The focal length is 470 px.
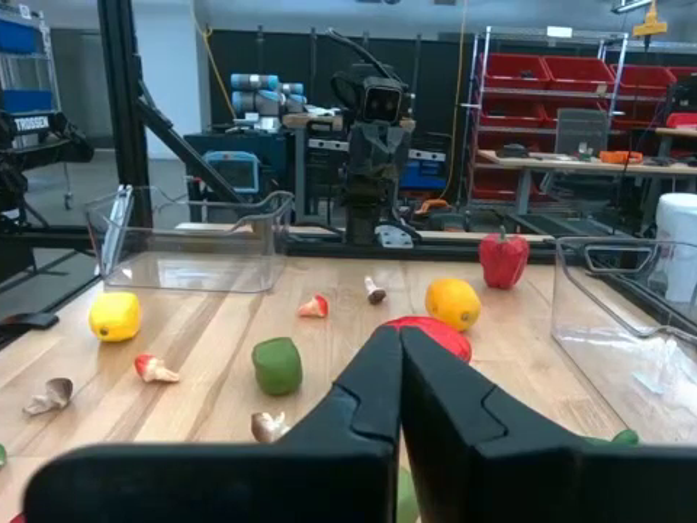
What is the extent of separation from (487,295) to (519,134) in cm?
338.7

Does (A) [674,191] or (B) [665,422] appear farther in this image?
(A) [674,191]

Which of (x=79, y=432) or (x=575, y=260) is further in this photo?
(x=575, y=260)

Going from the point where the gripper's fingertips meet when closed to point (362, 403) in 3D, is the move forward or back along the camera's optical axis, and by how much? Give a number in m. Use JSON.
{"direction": "back", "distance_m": 0.040}

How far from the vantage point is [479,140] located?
12.056 feet

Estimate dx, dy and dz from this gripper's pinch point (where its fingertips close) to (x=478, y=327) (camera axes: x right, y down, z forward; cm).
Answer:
(14.0, 5.8, 43.8)

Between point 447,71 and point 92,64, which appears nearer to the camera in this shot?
point 447,71

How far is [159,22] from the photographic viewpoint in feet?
11.773

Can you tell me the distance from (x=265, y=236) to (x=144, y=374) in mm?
254

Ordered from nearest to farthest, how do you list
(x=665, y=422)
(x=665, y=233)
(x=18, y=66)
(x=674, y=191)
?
1. (x=665, y=422)
2. (x=665, y=233)
3. (x=674, y=191)
4. (x=18, y=66)

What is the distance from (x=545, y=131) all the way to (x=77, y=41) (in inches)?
156.77

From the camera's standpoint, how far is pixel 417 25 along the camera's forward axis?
372.9cm

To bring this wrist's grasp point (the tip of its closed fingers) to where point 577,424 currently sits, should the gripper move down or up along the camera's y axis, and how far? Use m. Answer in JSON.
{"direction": "down", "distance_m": 0.116}

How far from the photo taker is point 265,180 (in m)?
2.159

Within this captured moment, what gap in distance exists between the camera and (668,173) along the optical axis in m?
2.939

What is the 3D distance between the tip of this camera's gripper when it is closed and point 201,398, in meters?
0.339

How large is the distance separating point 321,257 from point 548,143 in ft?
11.309

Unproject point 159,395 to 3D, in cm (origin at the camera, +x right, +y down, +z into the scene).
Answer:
(-16.2, 11.5, 40.5)

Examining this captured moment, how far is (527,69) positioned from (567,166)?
3.508ft

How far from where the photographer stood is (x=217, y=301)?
59.3 cm

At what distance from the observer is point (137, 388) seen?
41.3 centimetres

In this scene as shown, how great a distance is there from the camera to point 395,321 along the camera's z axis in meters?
0.409

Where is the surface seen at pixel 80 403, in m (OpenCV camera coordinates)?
(-0.222, 0.118, 0.391)

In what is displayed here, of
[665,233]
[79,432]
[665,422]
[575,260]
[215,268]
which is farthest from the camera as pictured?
[665,233]

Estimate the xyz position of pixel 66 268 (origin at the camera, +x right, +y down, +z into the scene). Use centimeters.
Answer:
(-173.6, 4.0, 290.9)

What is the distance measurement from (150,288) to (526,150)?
3.406 m

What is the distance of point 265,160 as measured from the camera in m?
2.116
